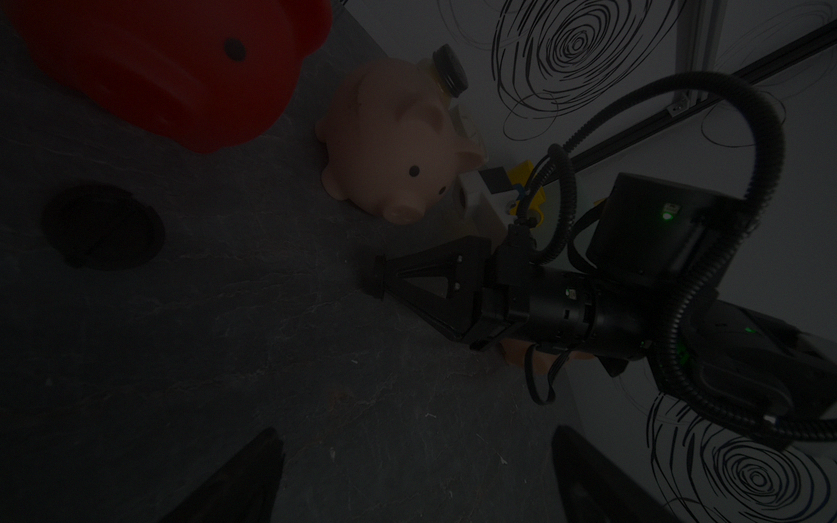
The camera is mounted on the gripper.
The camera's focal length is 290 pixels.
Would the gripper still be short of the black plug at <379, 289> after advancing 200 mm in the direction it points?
nope
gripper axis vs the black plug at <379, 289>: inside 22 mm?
nope
